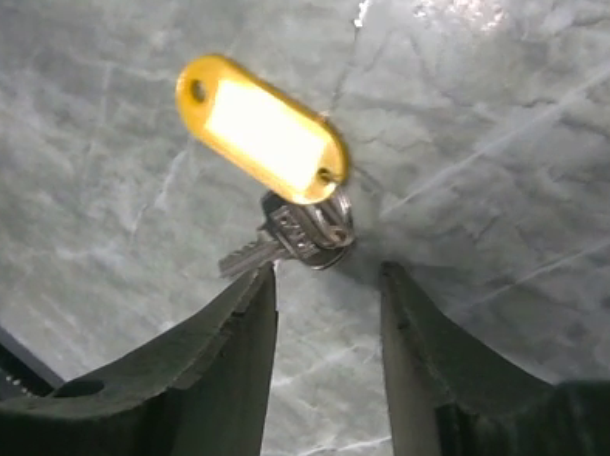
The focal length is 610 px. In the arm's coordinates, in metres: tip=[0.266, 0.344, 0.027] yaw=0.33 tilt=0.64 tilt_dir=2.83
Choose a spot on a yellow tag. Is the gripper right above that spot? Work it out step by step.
Yellow tag: at (259, 127)
Going straight down, the gripper lands at: (342, 260)
Gap right in the image ≈ -0.020 m
Gap up in the image ≈ 0.033 m
Image right, in the arm's axes = (cos(yaw), sin(yaw)) = (cos(0.33), sin(0.33)) = (0.946, 0.324)
Image up, in the arm's axes = (-sin(yaw), cos(yaw)) = (-0.324, 0.946)
Move = gap right × image right + gap up × image up = -0.020 × (0.946, 0.324) + 0.033 × (-0.324, 0.946) = (-0.030, 0.025) m
New position = tip + move = (0.266, 0.344) + (-0.030, 0.025) = (0.236, 0.369) m
Length of the move = √((-0.030)² + 0.025²) = 0.039 m
Lined up (within 0.02 m)? 0.039 ≥ 0.02, so no
